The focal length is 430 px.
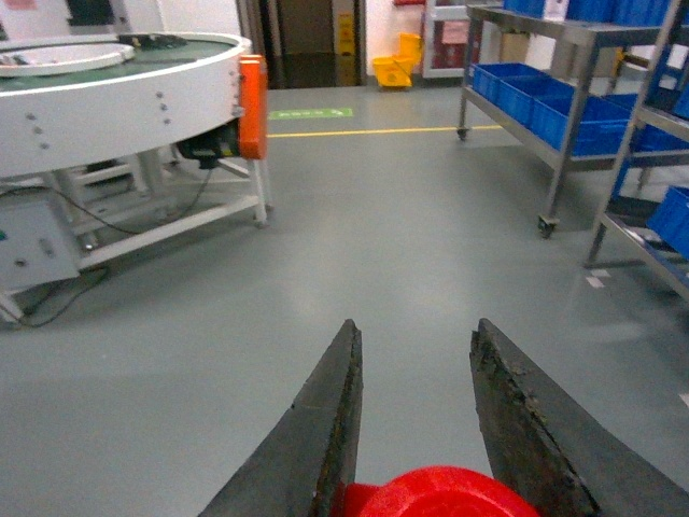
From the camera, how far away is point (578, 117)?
1760 millimetres

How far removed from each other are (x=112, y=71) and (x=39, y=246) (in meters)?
0.72

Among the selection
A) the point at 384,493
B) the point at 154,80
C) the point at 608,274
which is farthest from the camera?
the point at 608,274

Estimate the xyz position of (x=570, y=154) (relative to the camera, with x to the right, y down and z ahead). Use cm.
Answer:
(93.8, -48.8, 184.8)

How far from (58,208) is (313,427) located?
181.6 cm

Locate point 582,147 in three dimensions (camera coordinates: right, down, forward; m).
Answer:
(1.007, -0.528, 1.873)

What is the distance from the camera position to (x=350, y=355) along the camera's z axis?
0.09 meters

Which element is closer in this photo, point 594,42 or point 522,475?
point 522,475

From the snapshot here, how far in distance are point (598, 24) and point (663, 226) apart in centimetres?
98.5

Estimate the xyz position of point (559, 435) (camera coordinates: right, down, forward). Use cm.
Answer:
(3.1, 2.6, 6.5)

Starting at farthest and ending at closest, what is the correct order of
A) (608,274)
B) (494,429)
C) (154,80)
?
(608,274)
(154,80)
(494,429)

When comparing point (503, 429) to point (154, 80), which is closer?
point (503, 429)

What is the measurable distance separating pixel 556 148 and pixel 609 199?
16.57 inches

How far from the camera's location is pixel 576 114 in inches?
69.09

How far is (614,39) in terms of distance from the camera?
5.292 ft

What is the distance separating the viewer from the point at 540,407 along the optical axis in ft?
0.23

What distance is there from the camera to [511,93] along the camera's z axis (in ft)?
7.82

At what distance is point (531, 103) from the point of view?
2170mm

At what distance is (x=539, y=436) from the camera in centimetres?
6.7

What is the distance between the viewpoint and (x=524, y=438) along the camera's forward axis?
0.235 feet

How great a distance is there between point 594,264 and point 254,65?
167.7 centimetres

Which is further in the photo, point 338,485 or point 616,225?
point 616,225

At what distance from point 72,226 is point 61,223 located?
234mm
